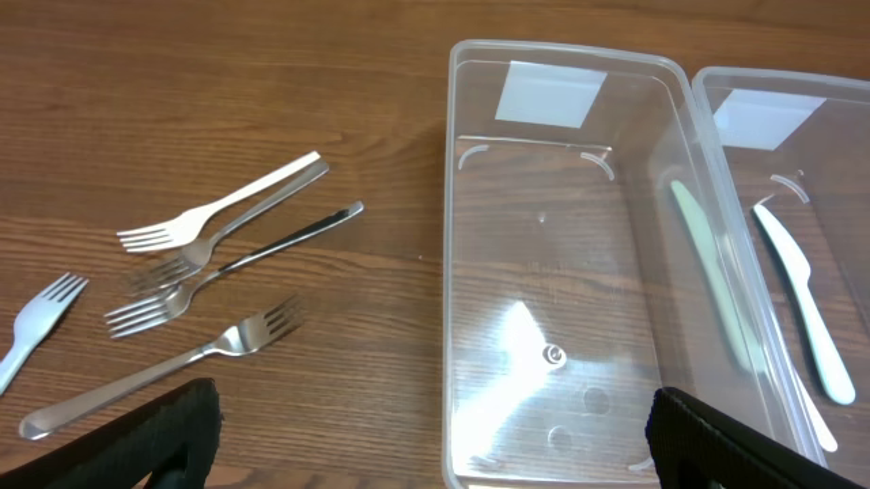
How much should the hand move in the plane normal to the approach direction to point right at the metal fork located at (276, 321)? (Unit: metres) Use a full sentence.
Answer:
The alignment correction needed for the metal fork located at (276, 321) in gripper coordinates is 0.117 metres left and 0.119 metres down.
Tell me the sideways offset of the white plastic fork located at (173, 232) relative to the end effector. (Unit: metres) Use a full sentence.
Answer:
To be in line with the white plastic fork located at (173, 232), the fingertips should slide 0.207 metres left.
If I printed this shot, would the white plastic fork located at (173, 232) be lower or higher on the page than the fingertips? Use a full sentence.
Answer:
In the shot, the white plastic fork located at (173, 232) appears higher than the fingertips.
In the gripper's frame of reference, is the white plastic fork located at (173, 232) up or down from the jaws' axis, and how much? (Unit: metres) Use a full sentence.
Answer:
The up/down offset of the white plastic fork located at (173, 232) from the tool axis, in the gripper's frame, is 0.071 metres down.
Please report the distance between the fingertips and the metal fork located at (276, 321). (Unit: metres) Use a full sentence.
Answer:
The metal fork located at (276, 321) is located 0.257 metres from the end effector's fingertips.
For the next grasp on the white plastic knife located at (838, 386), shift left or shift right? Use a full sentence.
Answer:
Relative to the gripper, the white plastic knife located at (838, 386) is on the right.
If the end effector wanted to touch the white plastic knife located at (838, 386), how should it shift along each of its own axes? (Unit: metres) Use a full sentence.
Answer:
In the end effector's own frame, reaching the white plastic knife located at (838, 386) takes a move of 0.300 metres right, 0.165 metres down and 0.177 metres forward.
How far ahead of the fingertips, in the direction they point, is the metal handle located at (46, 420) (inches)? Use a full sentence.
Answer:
The approach-axis offset between the TCP and the metal handle located at (46, 420) is 5.2 inches.
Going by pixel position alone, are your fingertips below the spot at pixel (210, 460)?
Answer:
No.
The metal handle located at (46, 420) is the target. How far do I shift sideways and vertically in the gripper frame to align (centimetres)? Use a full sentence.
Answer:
The alignment correction needed for the metal handle located at (46, 420) in the end effector's frame is 25.0 centimetres left and 15.2 centimetres down.
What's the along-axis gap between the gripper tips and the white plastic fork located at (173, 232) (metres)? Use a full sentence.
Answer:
The remaining forward travel before the fingers are even with the white plastic fork located at (173, 232) is 0.244 metres.
